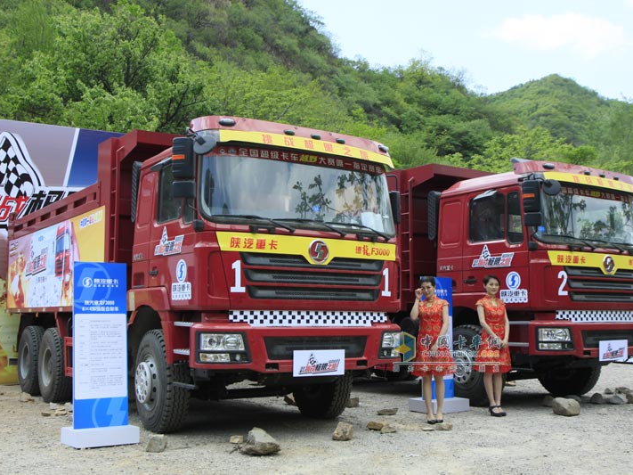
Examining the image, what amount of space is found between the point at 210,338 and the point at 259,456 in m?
1.10

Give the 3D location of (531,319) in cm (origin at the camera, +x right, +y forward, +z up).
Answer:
(267, 879, -102)

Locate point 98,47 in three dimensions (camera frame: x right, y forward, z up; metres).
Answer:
(-6.81, 22.20, 5.92)

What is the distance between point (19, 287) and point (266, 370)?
6.57 m

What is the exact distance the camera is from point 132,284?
308 inches

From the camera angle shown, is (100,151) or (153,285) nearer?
(153,285)

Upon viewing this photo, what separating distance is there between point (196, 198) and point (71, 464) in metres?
2.46

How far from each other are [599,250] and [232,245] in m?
5.03

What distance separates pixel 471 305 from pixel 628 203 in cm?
255

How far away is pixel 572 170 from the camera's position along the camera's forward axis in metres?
9.05

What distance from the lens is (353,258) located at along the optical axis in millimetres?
6825

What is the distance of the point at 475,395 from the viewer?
29.8ft

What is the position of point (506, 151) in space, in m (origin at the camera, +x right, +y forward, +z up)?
(10.06, 37.49, 4.58)

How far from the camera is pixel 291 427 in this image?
7664mm

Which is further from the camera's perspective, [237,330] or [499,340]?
[499,340]

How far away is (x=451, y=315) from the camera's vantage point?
859 centimetres

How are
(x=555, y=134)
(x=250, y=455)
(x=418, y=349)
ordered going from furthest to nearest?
(x=555, y=134), (x=418, y=349), (x=250, y=455)

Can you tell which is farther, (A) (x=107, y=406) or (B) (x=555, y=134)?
(B) (x=555, y=134)

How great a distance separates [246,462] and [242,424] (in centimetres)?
202

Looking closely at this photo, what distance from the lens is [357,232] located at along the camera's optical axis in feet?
22.7

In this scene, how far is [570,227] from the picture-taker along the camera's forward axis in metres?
8.80

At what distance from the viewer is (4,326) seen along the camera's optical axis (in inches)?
472

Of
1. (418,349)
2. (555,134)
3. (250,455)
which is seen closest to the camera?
(250,455)
